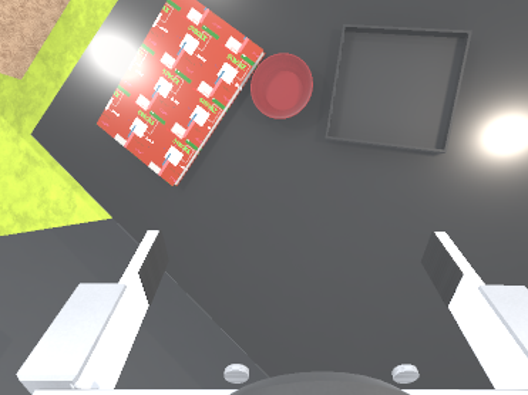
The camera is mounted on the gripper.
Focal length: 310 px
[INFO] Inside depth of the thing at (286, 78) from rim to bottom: 0.8 inches
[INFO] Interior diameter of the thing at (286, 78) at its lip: 3.2 inches
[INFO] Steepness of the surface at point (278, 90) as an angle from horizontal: 0°
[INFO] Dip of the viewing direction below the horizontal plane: 76°
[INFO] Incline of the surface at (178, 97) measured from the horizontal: 0°
